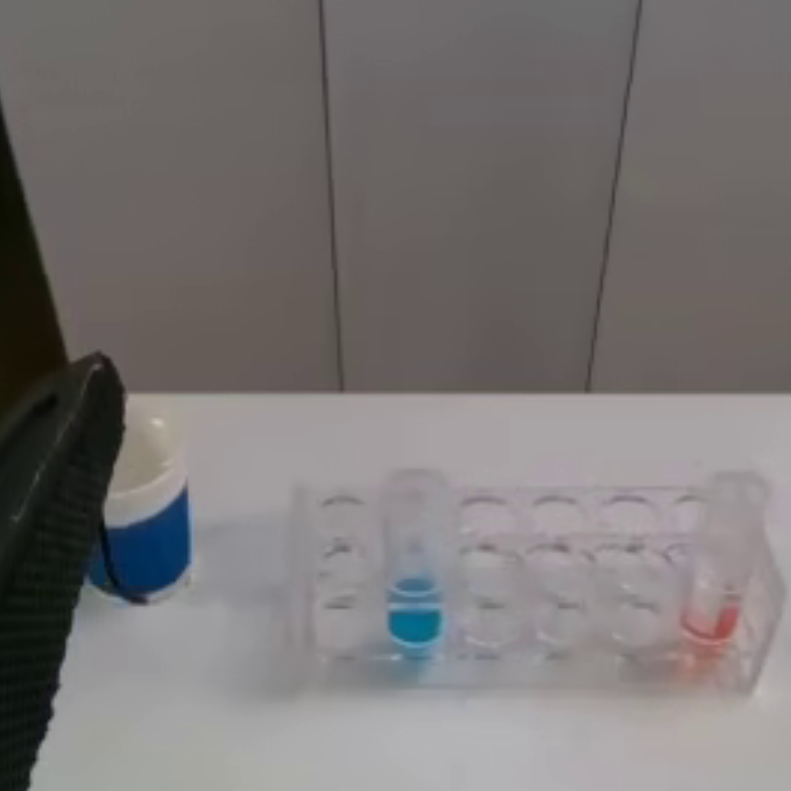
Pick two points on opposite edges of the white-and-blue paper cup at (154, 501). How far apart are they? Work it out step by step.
True size ≈ 9.5 cm
Endpoints: (133, 594), (172, 426)
Apparent size = √((172 − 133)² + (594 − 426)²) = 172 px
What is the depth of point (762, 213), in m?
1.192
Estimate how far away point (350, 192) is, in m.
1.331
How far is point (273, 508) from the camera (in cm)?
59.3
